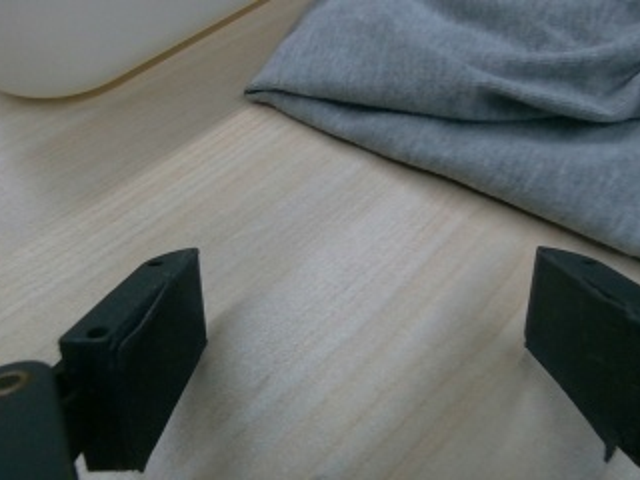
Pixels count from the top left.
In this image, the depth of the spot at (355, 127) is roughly fourteen centimetres.
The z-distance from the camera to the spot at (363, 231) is thirteen centimetres.
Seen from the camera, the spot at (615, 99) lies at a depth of fourteen centimetres.
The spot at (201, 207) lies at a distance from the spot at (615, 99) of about thirteen centimetres.
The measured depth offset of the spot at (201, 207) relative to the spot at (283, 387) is three centimetres.
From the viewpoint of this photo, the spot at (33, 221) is thirteen centimetres away.
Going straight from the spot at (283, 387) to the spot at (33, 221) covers nine centimetres.
